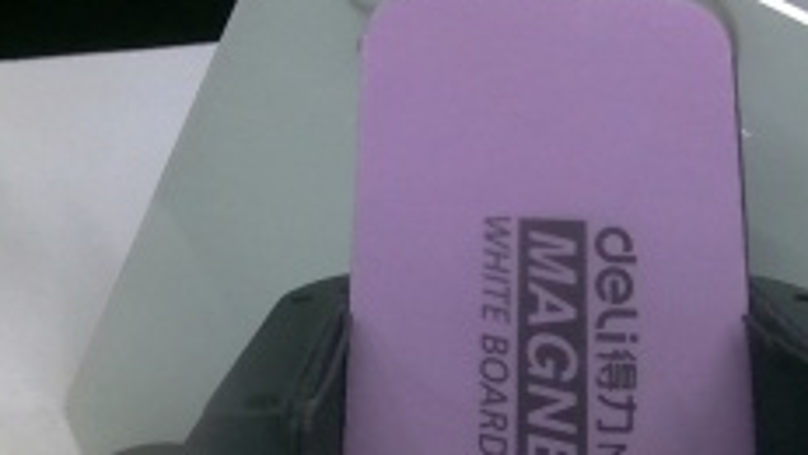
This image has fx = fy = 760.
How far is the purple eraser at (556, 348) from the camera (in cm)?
8.9
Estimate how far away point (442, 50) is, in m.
0.10
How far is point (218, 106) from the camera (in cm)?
24.7
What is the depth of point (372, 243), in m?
0.09
